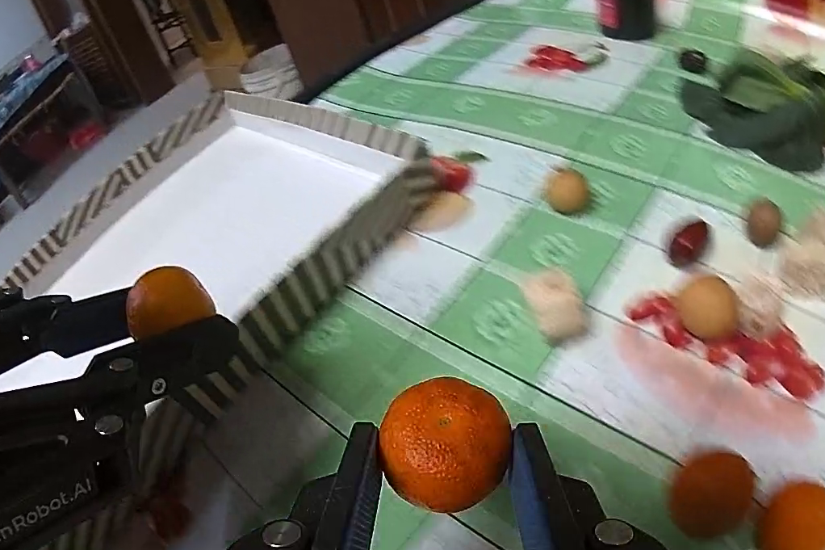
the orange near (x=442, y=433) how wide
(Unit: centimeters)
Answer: 3.2 cm
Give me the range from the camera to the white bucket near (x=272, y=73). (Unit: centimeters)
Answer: 168.3 cm
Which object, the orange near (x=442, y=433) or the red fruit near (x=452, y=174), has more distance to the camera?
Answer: the red fruit
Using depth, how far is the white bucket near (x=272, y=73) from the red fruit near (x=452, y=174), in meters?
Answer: 1.745 m
